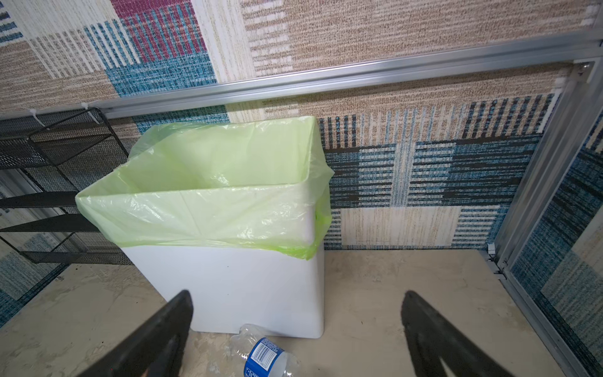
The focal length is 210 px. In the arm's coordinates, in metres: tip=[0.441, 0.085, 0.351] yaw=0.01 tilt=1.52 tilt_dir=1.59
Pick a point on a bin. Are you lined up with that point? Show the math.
Bin: pixel (212, 208)
Spot straight below the gripper: below the image
Error right in the image ≈ -0.093 m
Error up in the image ≈ 0.129 m
Image right, in the arm's axes = (cos(yaw), sin(yaw)) = (cos(0.01), sin(0.01)) = (1.000, 0.010)
Image up, in the arm's axes = (-sin(yaw), cos(yaw)) = (-0.010, 1.000)
Move = error right × image right + error up × image up = -0.093 × (1.000, 0.010) + 0.129 × (-0.010, 1.000) = (-0.094, 0.128) m
Target = tip + move = (0.441, 0.085) + (-0.094, 0.128) = (0.347, 0.213) m
Distance to move = √((-0.094)² + 0.128²) = 0.159 m
Lined up (within 0.02 m)? 0.159 ≥ 0.02, so no
